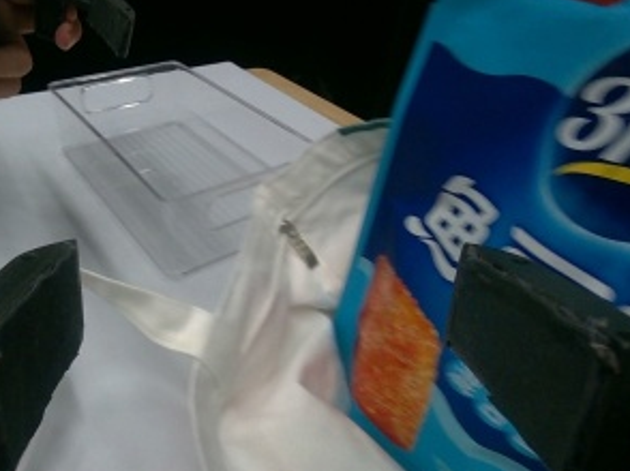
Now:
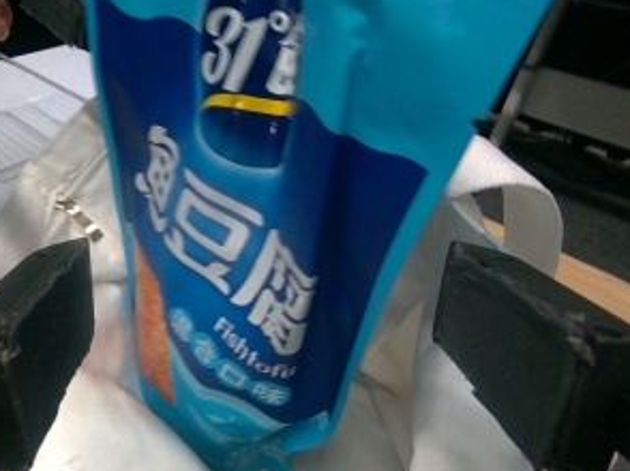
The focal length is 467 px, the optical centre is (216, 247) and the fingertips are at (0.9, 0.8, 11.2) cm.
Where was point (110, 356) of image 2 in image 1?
[327, 386]
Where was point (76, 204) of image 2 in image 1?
[296, 229]
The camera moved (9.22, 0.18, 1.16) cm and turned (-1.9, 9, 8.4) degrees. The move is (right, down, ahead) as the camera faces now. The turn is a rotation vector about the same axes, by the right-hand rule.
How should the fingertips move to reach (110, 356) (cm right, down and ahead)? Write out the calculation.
In image 1: (327, 386)
Lens distortion: small
Corrected for the turn = (327, 386) rotated by (1.9, -9, -8.4) degrees = (268, 354)
Parallax in x = 268 - 110 = 158 px
Pixels from centre = 268 - 216 = 52 px
Depth = (focal length * move right - pixels from centre * move ahead) / parallax = (467 * 9.22 - 52 * 1.16) / 158 = (4305.74 - 60.32) / 158 = 4245.42 / 158 = 26.9 cm
Right of the camera = (x - centre x) * depth / focal length = (110 - 216) * 26.9 / 467 = -6.1 cm
Down from the camera = (y - centre y) * depth / focal length = (356 - 247) * 26.9 / 467 = 6.3 cm
From the fingertips = (right, down, depth) - fingertips = (-6.1, 6.3, 26.9) - (0.9, 0.8, 11.2) = (-7.0, 5.5, 15.7) cm
Between the fingers? no
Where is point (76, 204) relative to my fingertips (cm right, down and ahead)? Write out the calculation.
In image 1: (296, 229)
Lens distortion: small
Corrected for the turn = (296, 229) rotated by (1.9, -9, -8.4) degrees = (218, 208)
Parallax in x = 218 - 76 = 142 px
Pixels from centre = 218 - 216 = 2 px
Depth = (focal length * move right - pixels from centre * move ahead) / parallax = (467 * 9.22 - 2 * 1.16) / 142 = (4305.74 - 2.32) / 142 = 4303.42 / 142 = 30.3 cm
Right of the camera = (x - centre x) * depth / focal length = (76 - 216) * 30.3 / 467 = -9.1 cm
Down from the camera = (y - centre y) * depth / focal length = (204 - 247) * 30.3 / 467 = -2.8 cm
From the fingertips = (right, down, depth) - fingertips = (-9.1, -2.8, 30.3) - (0.9, 0.8, 11.2) = (-10.0, -3.6, 19.1) cm
Between the fingers? no
